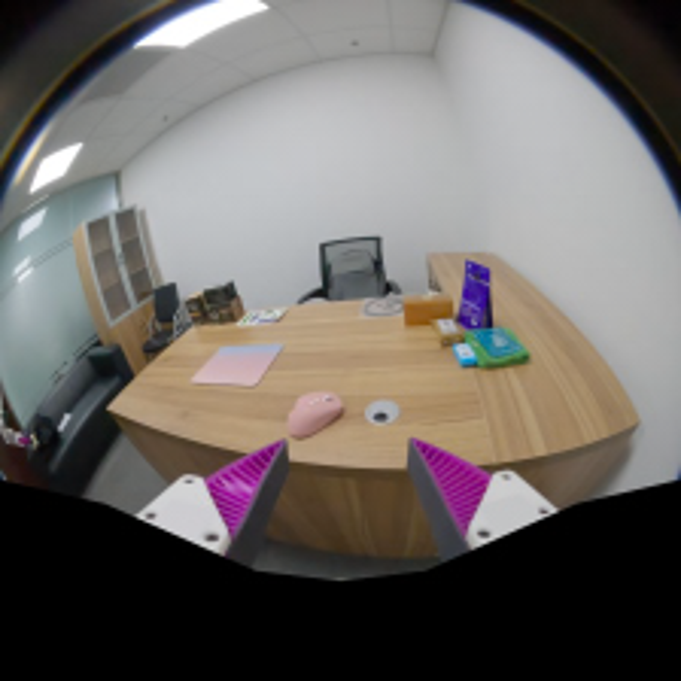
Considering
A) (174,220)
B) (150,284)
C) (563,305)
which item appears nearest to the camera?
(563,305)

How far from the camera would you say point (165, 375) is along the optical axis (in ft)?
2.576

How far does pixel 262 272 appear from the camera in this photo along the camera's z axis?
7.427 ft

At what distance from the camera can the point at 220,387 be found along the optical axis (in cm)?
67.3

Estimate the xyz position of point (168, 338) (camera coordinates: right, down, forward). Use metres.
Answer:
(-1.651, -0.008, 2.166)

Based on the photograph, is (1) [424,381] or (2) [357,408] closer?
(2) [357,408]

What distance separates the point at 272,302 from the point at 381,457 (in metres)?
2.174

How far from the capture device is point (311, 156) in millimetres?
1697

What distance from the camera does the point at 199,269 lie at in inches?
92.99

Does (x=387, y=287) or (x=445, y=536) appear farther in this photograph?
(x=387, y=287)

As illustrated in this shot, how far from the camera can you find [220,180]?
188.5cm

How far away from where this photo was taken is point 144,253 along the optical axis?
2.230 m

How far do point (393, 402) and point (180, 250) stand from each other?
8.921 feet

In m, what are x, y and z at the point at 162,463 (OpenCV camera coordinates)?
(-0.625, 0.434, 0.694)

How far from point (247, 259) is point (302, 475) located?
2154 mm

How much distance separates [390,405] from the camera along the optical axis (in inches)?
20.26

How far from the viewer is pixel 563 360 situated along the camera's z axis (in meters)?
0.500

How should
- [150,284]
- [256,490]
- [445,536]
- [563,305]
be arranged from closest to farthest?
[445,536] → [256,490] → [563,305] → [150,284]

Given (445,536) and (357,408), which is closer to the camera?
(445,536)

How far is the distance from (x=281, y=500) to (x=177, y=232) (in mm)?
2696

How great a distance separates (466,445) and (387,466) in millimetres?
141

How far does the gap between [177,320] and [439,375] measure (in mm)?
2616

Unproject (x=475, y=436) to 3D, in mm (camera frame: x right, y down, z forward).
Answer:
(237, 170, 403)
